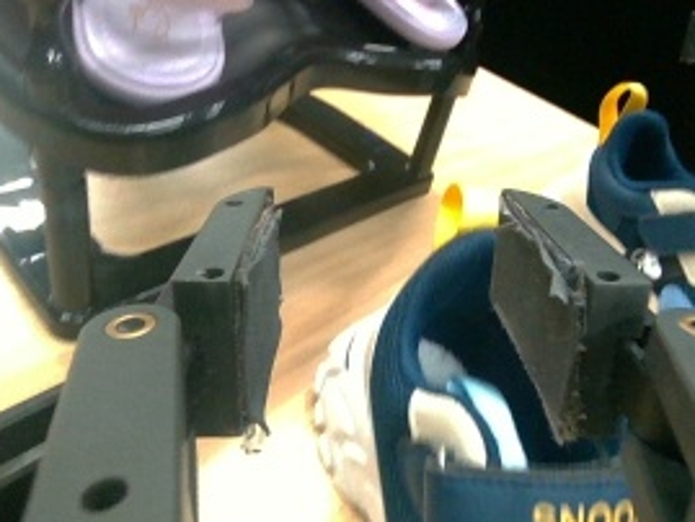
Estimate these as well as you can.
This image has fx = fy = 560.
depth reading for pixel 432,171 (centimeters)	43.4
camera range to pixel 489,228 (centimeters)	19.2
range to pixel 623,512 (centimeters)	13.3
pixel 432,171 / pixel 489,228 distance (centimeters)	25.0
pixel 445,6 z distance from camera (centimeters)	30.4
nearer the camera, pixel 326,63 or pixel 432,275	pixel 432,275
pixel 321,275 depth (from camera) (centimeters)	31.3
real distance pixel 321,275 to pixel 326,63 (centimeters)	11.3
